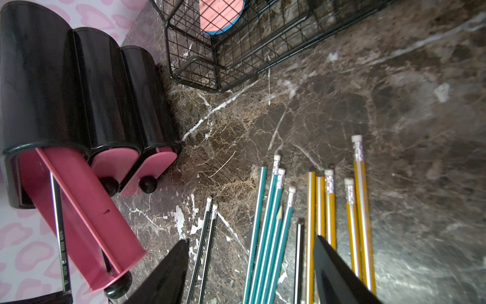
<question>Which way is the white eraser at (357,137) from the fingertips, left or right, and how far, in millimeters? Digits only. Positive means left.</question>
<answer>-88</answer>
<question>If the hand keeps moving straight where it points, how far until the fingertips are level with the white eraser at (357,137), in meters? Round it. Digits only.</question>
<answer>0.07</answer>
